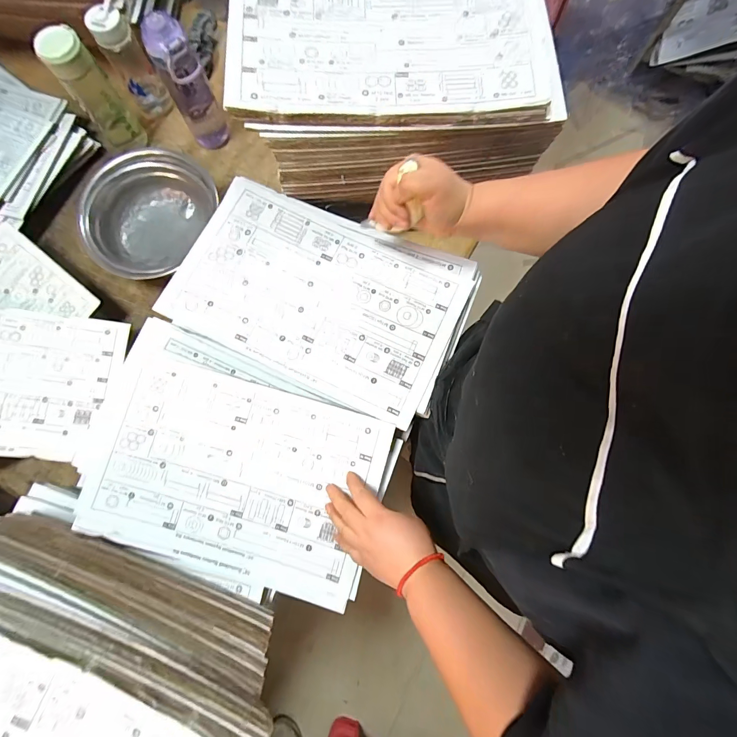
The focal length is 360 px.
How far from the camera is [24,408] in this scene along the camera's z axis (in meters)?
0.588

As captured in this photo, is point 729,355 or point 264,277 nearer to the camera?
point 729,355

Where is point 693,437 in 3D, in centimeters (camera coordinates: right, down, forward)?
(13.9, 2.9, 15.1)

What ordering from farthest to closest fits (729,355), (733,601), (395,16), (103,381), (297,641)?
(297,641)
(103,381)
(395,16)
(729,355)
(733,601)

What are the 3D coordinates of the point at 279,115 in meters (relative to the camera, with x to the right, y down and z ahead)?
(-0.110, -0.313, 0.438)

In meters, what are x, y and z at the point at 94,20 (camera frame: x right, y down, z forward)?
(-0.473, -0.599, 0.612)

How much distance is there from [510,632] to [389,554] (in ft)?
0.438

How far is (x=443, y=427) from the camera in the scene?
17.52 inches

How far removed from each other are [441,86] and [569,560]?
0.522m

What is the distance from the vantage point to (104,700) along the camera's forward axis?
0.317 metres

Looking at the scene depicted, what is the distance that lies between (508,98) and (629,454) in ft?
1.525

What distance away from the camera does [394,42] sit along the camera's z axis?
0.459 metres

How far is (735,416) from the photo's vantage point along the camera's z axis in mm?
145

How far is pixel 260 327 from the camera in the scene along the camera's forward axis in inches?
20.12

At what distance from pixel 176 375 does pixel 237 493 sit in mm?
192

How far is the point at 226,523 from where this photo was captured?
0.496 metres

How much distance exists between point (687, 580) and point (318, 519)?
0.424m

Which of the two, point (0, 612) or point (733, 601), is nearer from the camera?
point (733, 601)

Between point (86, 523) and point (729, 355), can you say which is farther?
point (86, 523)

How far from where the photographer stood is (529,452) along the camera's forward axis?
0.211m

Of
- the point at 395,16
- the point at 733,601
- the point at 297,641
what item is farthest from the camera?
the point at 297,641

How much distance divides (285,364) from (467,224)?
0.294 meters

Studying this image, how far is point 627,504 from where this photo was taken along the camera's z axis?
0.523ft
